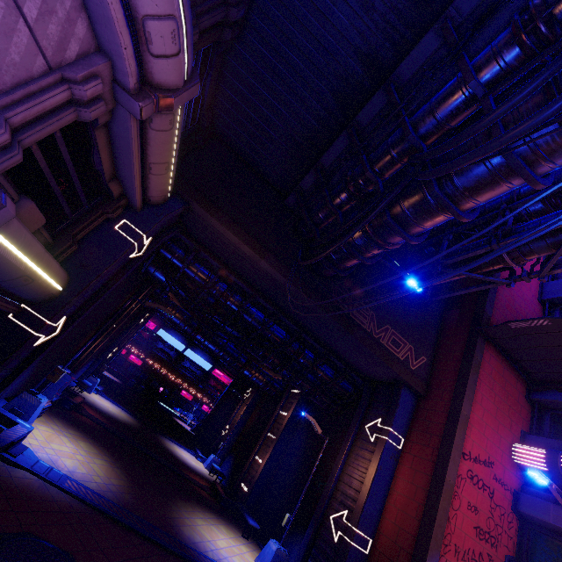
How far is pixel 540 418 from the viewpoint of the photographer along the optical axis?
12648 millimetres

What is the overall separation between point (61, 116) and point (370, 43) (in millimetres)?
7237

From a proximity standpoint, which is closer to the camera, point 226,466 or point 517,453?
point 517,453

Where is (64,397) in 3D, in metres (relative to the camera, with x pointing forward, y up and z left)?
(14.65, -6.07, 11.28)

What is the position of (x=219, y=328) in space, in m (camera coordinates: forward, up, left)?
(14.34, -2.44, 3.16)

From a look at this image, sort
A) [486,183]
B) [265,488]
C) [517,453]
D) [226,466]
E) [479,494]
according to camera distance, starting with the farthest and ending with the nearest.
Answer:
[226,466]
[265,488]
[517,453]
[479,494]
[486,183]

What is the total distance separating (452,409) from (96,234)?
14.8 metres

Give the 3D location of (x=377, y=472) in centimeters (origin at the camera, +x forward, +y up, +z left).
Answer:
(1133, -773, -388)

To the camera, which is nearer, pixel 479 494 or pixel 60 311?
pixel 60 311

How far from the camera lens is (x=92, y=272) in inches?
353

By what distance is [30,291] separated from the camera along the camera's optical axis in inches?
281

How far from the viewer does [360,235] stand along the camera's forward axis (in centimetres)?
931

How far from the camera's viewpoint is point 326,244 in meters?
10.9

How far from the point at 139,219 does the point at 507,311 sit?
691 inches

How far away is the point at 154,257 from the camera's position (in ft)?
46.5

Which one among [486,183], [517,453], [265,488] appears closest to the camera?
[486,183]

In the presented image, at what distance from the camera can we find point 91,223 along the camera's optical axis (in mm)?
8992

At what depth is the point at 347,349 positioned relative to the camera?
44.5 feet

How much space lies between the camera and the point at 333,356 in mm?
14812

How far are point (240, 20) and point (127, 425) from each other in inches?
907

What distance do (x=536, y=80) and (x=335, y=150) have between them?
554cm

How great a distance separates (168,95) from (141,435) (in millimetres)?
21371

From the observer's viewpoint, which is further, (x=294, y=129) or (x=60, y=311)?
(x=294, y=129)
